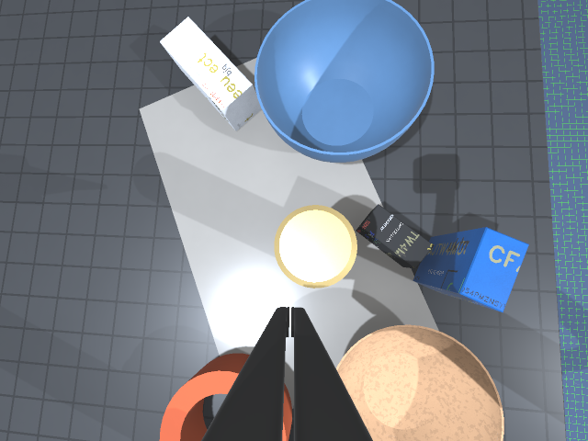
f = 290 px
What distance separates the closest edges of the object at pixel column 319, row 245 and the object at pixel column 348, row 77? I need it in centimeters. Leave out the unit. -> 5.4
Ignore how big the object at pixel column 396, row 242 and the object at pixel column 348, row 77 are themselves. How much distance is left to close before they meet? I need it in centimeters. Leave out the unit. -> 4.4
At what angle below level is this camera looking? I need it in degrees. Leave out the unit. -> 81
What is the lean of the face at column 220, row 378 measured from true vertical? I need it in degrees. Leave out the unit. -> 90
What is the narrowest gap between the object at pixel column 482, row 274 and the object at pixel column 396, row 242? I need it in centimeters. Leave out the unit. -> 0.7
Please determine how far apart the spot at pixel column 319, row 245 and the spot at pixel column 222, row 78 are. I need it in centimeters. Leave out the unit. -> 21.7
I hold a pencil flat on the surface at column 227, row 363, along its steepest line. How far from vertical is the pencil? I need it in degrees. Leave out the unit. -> 0
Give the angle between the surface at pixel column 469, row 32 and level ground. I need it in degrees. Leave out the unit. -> 0
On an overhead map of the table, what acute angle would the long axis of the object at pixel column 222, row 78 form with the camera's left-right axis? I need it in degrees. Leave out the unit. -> 49
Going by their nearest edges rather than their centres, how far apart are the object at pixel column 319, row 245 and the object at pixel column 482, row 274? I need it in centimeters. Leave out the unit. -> 7.5
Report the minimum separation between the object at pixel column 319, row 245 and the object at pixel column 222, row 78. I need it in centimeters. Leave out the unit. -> 14.2
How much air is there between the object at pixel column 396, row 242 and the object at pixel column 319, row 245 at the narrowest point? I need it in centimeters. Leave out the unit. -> 1.9
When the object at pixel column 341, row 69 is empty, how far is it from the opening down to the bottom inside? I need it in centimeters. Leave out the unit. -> 7.4
